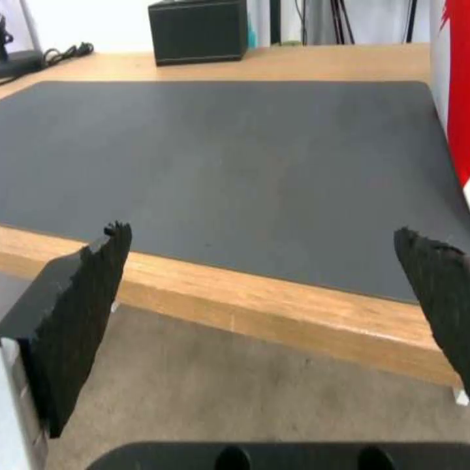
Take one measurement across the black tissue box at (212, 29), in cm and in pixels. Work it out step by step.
True size: about 21.0 cm
Edge pixels: (151, 33), (246, 28)
Size in pixels = sqrt((246 - 151)^2 + (33 - 28)^2) = 95 px
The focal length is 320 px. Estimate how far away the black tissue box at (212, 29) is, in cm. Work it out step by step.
Distance from the camera = focal length * true size / size in pixels = 320 * 21.0 / 95 = 70.7 cm
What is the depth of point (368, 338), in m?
0.23
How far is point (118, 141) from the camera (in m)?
0.47
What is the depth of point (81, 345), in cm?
9.3
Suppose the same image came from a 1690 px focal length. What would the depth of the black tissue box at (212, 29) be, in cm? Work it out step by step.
Distance from the camera = focal length * true size / size in pixels = 1690 * 21.0 / 95 = 373.6 cm
